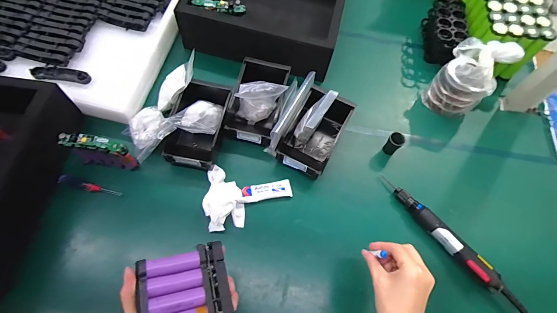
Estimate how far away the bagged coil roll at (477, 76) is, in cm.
68.9
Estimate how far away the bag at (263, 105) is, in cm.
66.2
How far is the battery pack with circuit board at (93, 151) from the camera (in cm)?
59.4
